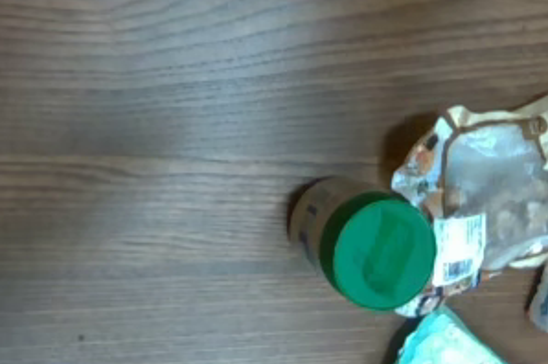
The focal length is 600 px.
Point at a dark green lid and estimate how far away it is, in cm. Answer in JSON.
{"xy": [379, 250], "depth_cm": 33.8}
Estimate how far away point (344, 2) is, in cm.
40.9
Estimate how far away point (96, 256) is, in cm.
37.4
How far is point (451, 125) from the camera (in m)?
0.416
